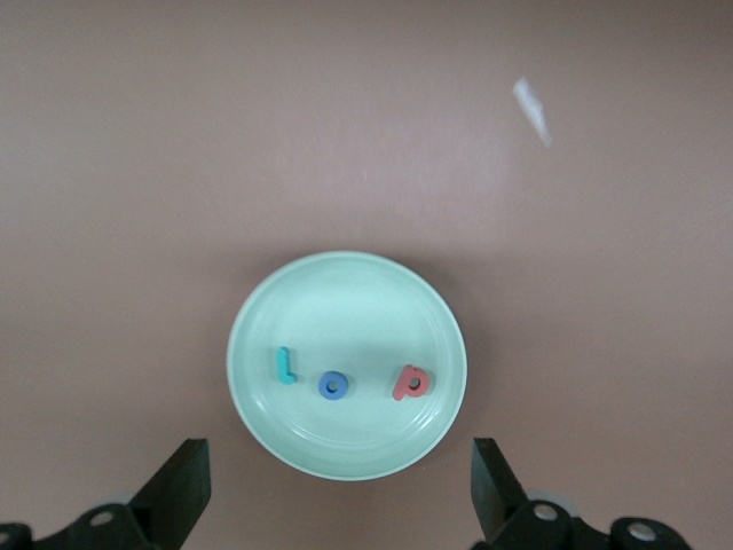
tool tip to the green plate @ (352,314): 21.9 centimeters.
